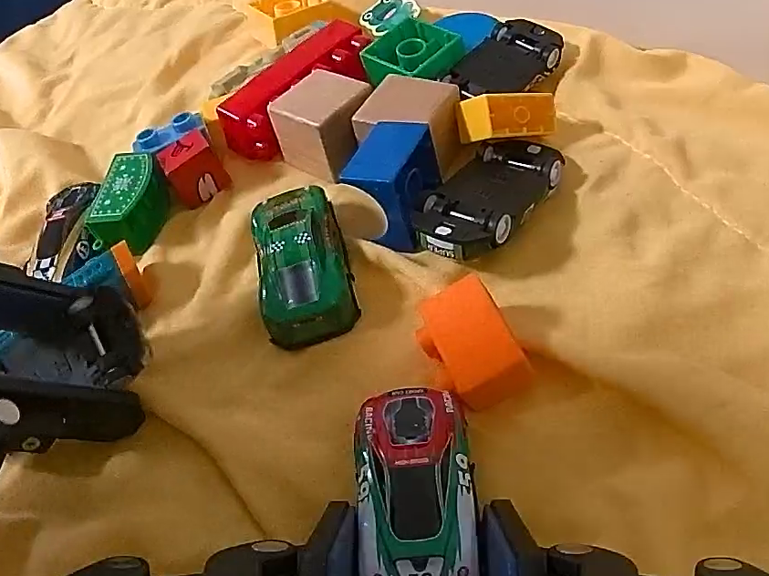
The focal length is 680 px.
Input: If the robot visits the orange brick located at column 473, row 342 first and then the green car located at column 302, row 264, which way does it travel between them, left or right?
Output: left
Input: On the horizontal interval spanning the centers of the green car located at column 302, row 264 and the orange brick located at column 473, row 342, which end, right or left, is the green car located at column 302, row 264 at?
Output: left
